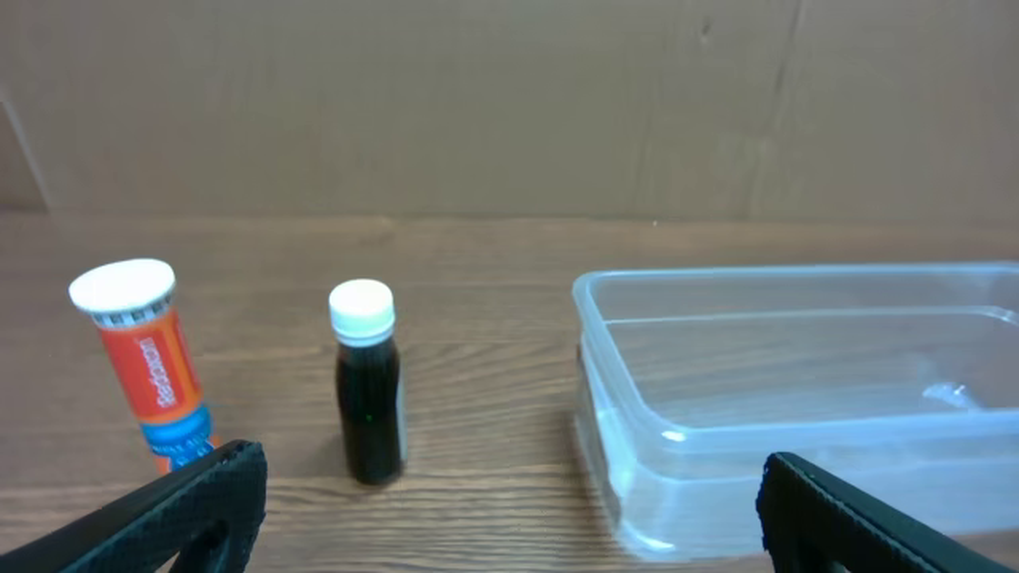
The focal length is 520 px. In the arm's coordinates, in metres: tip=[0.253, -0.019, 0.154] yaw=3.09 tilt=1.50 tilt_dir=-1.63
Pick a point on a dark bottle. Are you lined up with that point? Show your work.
Dark bottle: pixel (370, 384)
Spot straight below the gripper: below the image
Error right in the image: about -0.064 m
Error up in the image: about 0.131 m
Image right, in the arm's axes = (cos(yaw), sin(yaw)) = (cos(3.09), sin(3.09)) = (-0.999, 0.052)
Image up, in the arm's axes = (-sin(yaw), cos(yaw)) = (-0.052, -0.999)
Move = error right * image right + error up * image up = -0.064 * (-0.999, 0.052) + 0.131 * (-0.052, -0.999) = (0.057, -0.134) m
Target = tip + move = (0.253, -0.019) + (0.057, -0.134) = (0.310, -0.153) m
Distance to move = sqrt(0.057^2 + (-0.134)^2) = 0.146 m
Lined up (within 0.02 m)? 0.146 >= 0.02, so no
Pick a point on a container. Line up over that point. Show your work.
Container: pixel (844, 365)
Spot straight below the gripper: below the image
Error right in the image: about 0.243 m
Error up in the image: about 0.220 m
Image right, in the arm's axes = (cos(yaw), sin(yaw)) = (cos(3.09), sin(3.09)) = (-0.999, 0.052)
Image up, in the arm's axes = (-sin(yaw), cos(yaw)) = (-0.052, -0.999)
Move = error right * image right + error up * image up = 0.243 * (-0.999, 0.052) + 0.220 * (-0.052, -0.999) = (-0.254, -0.207) m
Target = tip + move = (0.253, -0.019) + (-0.254, -0.207) = (-0.001, -0.226) m
Distance to move = sqrt((-0.254)^2 + (-0.207)^2) = 0.328 m
Lined up already (within 0.02 m)? 0.328 >= 0.02, so no
